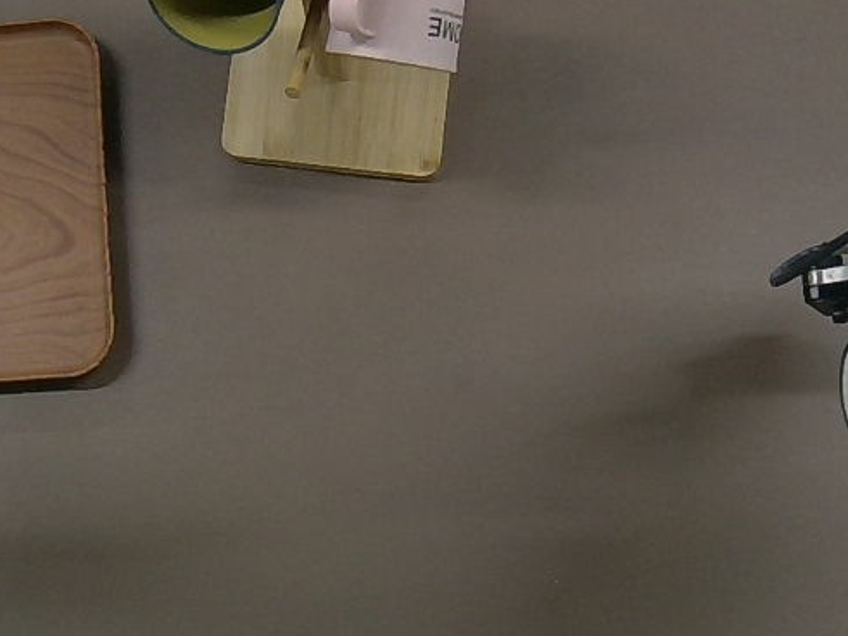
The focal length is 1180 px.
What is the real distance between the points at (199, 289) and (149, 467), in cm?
13.5
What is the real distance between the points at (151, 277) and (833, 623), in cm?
55.5
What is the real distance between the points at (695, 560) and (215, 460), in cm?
35.3
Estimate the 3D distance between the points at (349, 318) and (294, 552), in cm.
17.4
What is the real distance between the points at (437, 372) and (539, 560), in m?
0.15
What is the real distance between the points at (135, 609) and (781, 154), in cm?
58.0
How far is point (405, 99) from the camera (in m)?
0.87
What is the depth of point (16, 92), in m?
0.87
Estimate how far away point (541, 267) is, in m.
0.87
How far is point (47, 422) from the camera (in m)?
0.85
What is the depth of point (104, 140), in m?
0.86
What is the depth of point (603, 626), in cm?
84.1
